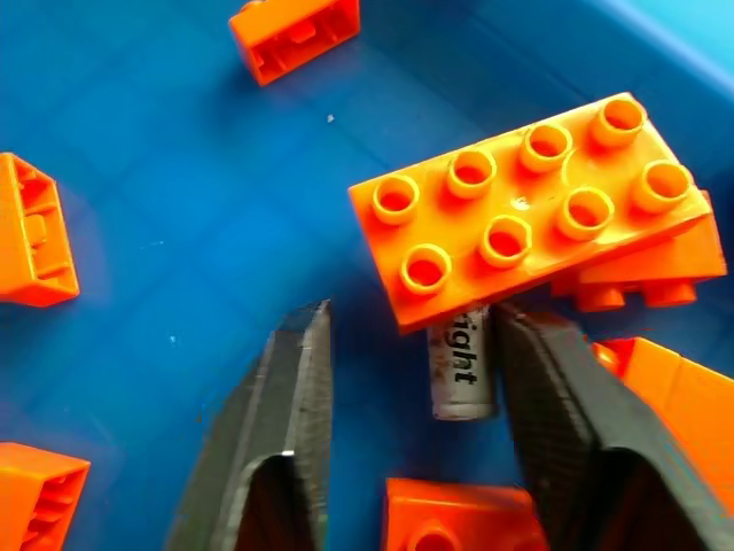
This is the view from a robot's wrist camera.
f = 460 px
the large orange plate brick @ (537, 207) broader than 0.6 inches Yep
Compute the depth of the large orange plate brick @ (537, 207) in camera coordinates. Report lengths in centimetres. 8.5
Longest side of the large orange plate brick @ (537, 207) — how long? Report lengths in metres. 0.060
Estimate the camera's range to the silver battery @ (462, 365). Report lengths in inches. 3.5
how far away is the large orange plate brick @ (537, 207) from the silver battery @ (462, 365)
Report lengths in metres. 0.033
